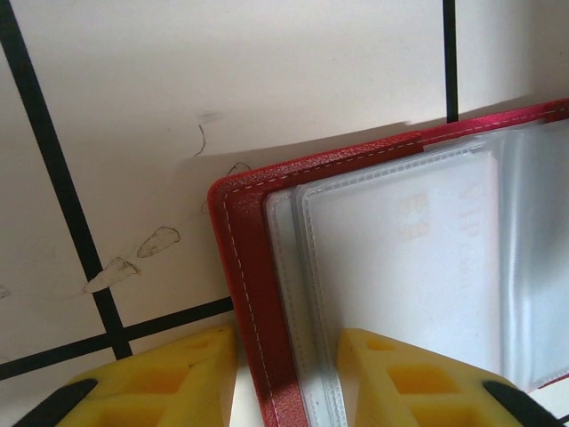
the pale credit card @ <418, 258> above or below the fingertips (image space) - above
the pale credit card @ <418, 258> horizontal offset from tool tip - right by 0.035 metres
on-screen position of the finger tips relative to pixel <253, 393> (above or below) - above
